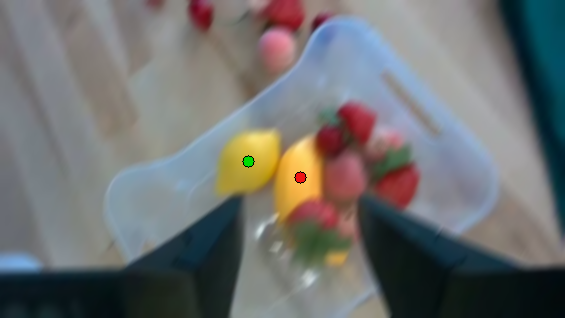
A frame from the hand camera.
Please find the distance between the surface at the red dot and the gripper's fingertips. roughly 3.8in
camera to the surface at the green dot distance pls roughly 8.3in
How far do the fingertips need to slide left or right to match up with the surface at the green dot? 1.4in left
